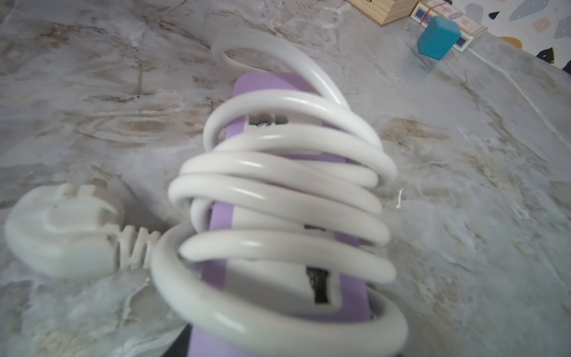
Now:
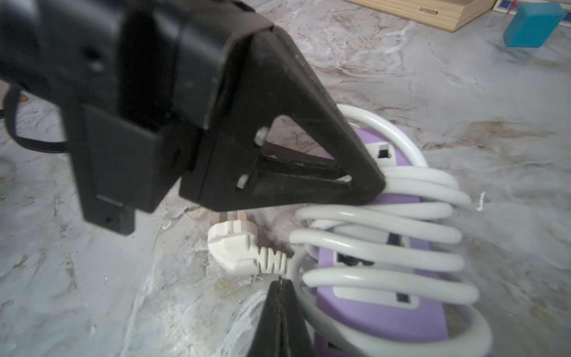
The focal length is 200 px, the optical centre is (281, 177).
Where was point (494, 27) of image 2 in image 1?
[410, 32]
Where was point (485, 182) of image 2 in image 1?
[402, 179]
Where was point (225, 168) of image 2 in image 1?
moved
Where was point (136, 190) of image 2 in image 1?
moved
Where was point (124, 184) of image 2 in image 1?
moved
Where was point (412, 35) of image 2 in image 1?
[348, 17]
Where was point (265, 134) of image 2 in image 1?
moved
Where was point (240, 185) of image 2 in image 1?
moved
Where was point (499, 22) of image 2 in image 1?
[414, 29]
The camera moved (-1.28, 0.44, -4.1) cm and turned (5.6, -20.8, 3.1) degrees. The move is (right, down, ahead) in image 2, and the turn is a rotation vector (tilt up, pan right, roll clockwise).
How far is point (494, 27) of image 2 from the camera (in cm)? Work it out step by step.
Same point in image 1: (410, 32)
Lens distortion: small, but non-square pixels can throw off triangulation
Depth: about 25.3 cm
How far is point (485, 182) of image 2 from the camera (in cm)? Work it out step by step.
Same point in image 1: (402, 179)
Lens distortion: small
With the camera's turn undone = (402, 179) rotated by (-5.6, 20.8, -3.1) degrees = (538, 192)
Disparity in x = 538 - 485 = 53 px
Pixels from centre = 538 - 281 = 257 px
Depth = (focal length * move right - pixels from centre * move ahead) / disparity = (200 * (-1.28) - 257 * (-4.1)) / 53 = (-256 - (-1053.7)) / 53 = 797.7 / 53 = 15.1 cm
